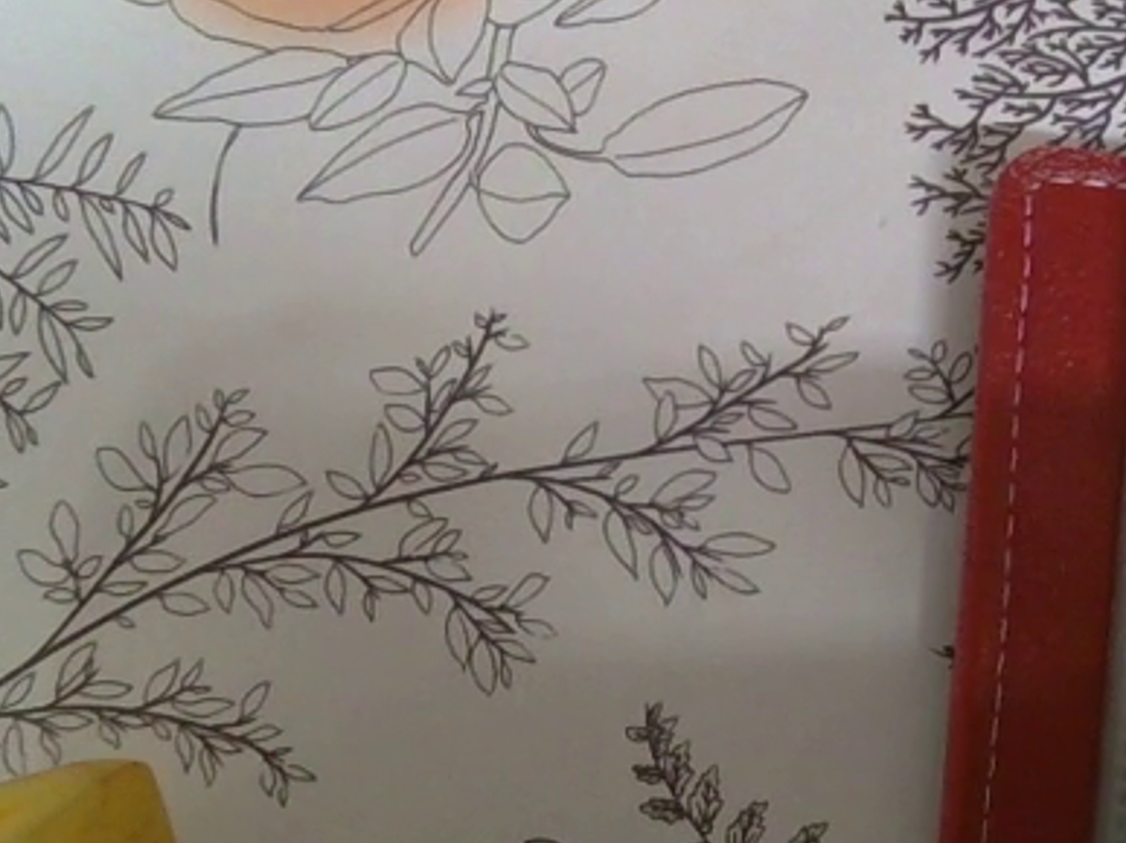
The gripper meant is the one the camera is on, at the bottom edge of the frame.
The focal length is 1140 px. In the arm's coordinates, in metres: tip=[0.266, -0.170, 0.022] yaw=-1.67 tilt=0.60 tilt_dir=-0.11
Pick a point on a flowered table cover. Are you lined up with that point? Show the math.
Flowered table cover: at (382, 158)
Where the gripper would land if lowered straight down: (725, 781)
Error right in the image ≈ -0.032 m
Error up in the image ≈ 0.060 m
Image right, in the arm's axes = (cos(yaw), sin(yaw)) = (cos(-1.67), sin(-1.67)) = (-0.099, -0.995)
Image up, in the arm's axes = (-sin(yaw), cos(yaw)) = (0.995, -0.099)
Move = error right * image right + error up * image up = -0.032 * (-0.099, -0.995) + 0.060 * (0.995, -0.099) = (0.063, 0.026) m
New position = tip + move = (0.266, -0.170) + (0.063, 0.026) = (0.329, -0.144) m
Length of the move = sqrt(0.063^2 + 0.026^2) = 0.068 m
Lined up (within 0.02 m)? 0.068 >= 0.02, so no
